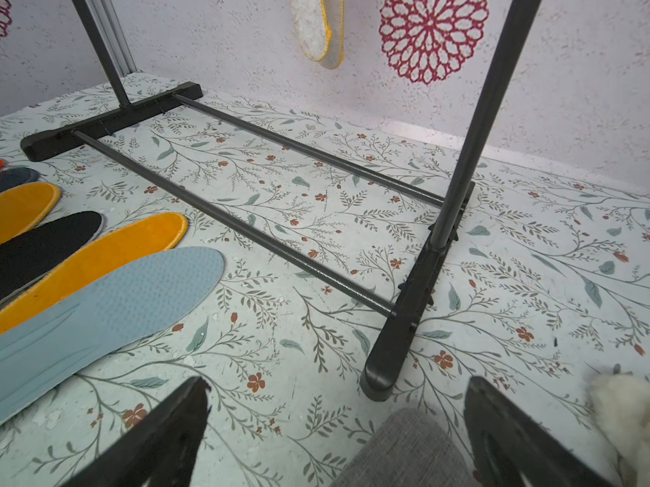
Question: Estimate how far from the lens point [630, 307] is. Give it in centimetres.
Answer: 28.0 centimetres.

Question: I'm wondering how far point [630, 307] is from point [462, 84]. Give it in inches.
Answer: 15.5 inches.

